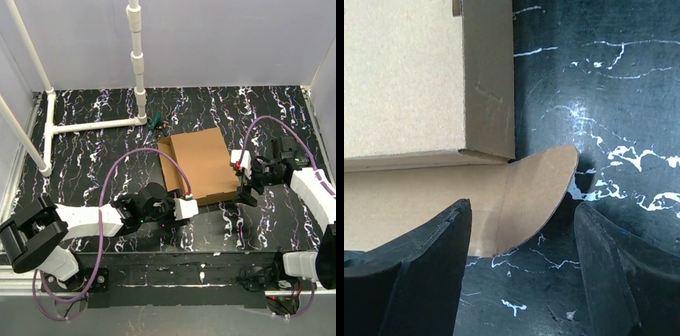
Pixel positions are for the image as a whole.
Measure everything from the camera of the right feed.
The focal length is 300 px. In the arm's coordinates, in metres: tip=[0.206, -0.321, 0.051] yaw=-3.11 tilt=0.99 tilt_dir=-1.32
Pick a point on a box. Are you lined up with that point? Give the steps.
Box: pixel (347, 77)
Spot straight below the gripper: (526, 206)
Gap right in the picture ≈ -0.083 m
Gap up in the picture ≈ 0.065 m
Picture right, in the arm's axes = (cos(yaw), sin(yaw)) = (cos(-3.11), sin(-3.11)) = (-1.000, -0.032)
Picture up, in the arm's axes = (-sin(yaw), cos(yaw)) = (0.032, -1.000)
Move = gap right * picture right + gap up * picture up = -0.083 * (-1.000, -0.032) + 0.065 * (0.032, -1.000) = (0.085, -0.062) m
New position = tip + move = (0.206, -0.321) + (0.085, -0.062) = (0.291, -0.383) m
Distance to move = sqrt(0.085^2 + (-0.062)^2) = 0.105 m
Lined up (within 0.02 m)? 0.105 >= 0.02, so no
